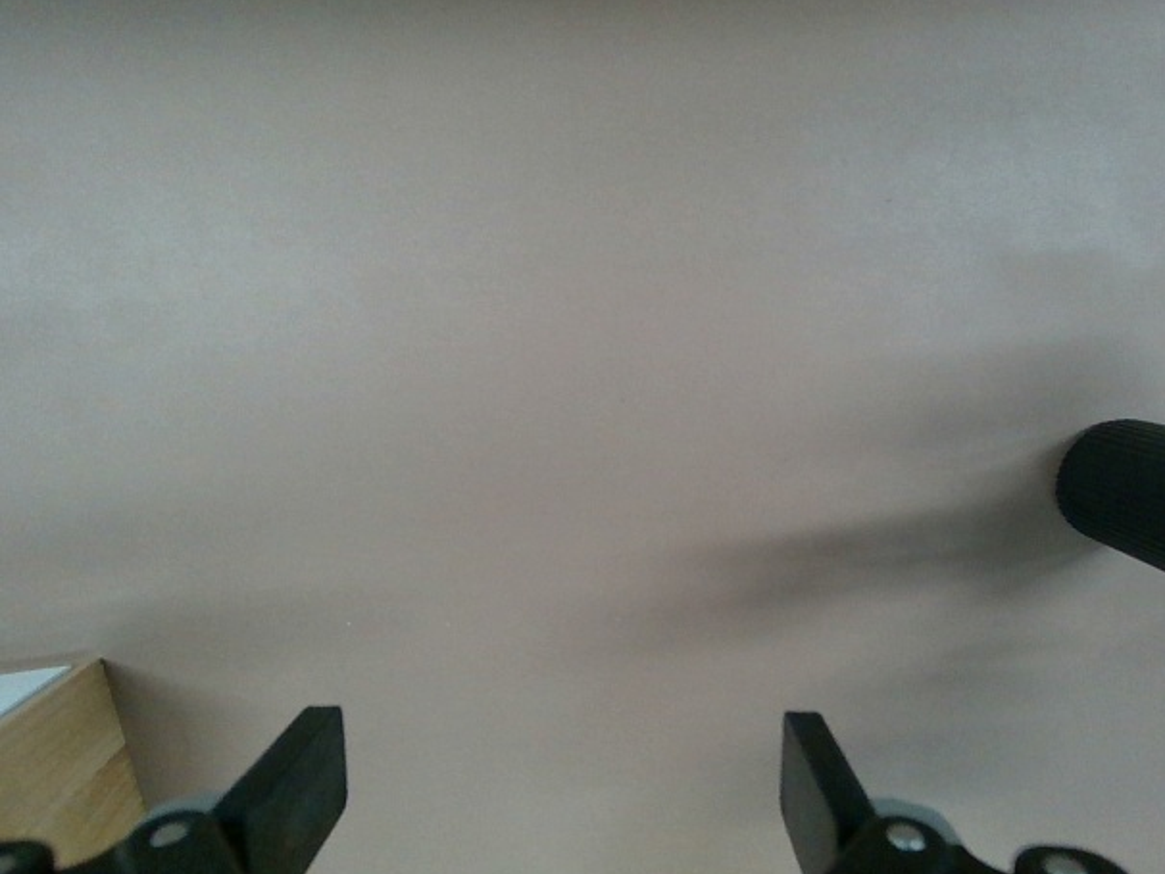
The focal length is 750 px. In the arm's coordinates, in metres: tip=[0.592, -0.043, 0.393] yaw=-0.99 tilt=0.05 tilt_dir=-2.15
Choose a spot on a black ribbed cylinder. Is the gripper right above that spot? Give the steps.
Black ribbed cylinder: pixel (1156, 531)
Where the gripper would land: (588, 449)
Error right in the picture ~ 0.348 m
Error up in the picture ~ -0.040 m
Picture right, in the arm's axes = (cos(yaw), sin(yaw)) = (cos(-0.99), sin(-0.99)) = (0.549, -0.836)
Picture up, in the arm's axes = (-sin(yaw), cos(yaw)) = (0.836, 0.549)
Move = error right * picture right + error up * picture up = 0.348 * (0.549, -0.836) + (-0.040) * (0.836, 0.549) = (0.158, -0.313) m
Goal = tip + move = (0.592, -0.043) + (0.158, -0.313) = (0.750, -0.356) m
Distance to move = sqrt(0.158**2 + (-0.313)**2) = 0.351 m
Lined up (within 0.02 m)? 0.351 >= 0.02, so no
